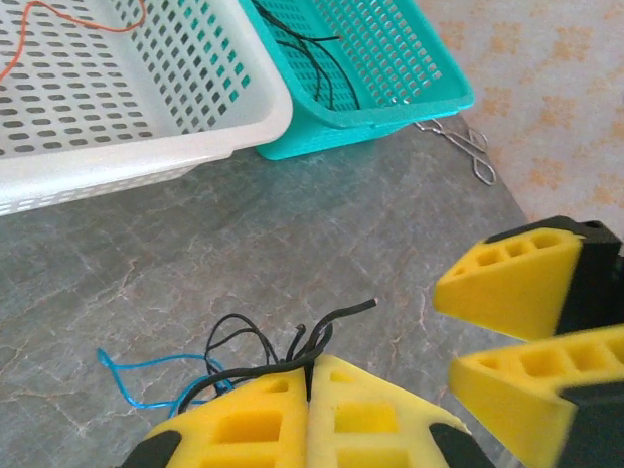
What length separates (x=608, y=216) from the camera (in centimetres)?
58.7

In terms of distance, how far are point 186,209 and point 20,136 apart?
113 millimetres

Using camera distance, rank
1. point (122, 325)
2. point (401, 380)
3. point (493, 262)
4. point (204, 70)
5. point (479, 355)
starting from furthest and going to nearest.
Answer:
point (401, 380), point (204, 70), point (122, 325), point (493, 262), point (479, 355)

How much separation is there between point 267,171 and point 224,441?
313 millimetres

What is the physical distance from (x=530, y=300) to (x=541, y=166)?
1.800 ft

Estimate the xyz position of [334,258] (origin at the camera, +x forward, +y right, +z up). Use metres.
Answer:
(0.358, 0.020, -0.022)

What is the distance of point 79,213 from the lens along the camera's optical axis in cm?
25.5

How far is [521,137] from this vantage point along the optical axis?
64.0 centimetres

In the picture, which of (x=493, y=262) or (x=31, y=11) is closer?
(x=493, y=262)

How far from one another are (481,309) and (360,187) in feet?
0.840

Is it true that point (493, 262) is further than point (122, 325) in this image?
No

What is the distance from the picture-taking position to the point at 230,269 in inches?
11.69

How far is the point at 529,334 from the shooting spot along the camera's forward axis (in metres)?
0.183

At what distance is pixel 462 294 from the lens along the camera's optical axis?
0.578ft

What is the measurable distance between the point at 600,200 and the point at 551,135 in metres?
0.122

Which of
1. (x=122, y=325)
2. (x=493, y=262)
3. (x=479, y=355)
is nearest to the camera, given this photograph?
(x=479, y=355)

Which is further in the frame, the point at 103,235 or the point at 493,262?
the point at 103,235

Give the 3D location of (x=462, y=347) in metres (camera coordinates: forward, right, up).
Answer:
(0.399, 0.152, -0.115)

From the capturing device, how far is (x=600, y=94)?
0.556m

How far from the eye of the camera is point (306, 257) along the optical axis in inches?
13.41

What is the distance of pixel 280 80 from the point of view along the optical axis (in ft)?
0.830

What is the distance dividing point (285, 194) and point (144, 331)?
16.8 cm

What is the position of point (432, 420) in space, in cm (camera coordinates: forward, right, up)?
(6.3, 1.9, -3.0)
